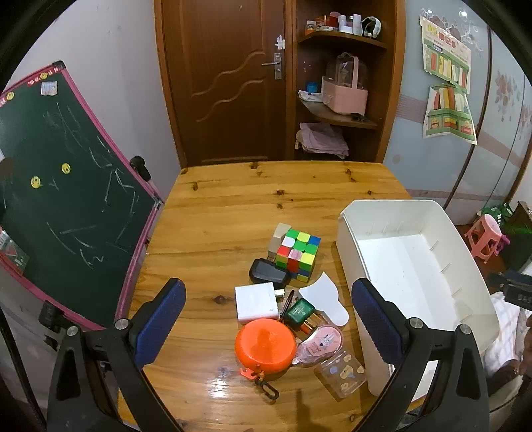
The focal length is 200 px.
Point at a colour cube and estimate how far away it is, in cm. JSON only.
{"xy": [298, 249], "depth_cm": 29.5}
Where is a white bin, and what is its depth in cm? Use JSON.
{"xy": [407, 246], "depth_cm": 34.6}
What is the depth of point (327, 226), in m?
0.399
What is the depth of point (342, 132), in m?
1.161
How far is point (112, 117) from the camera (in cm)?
63.9
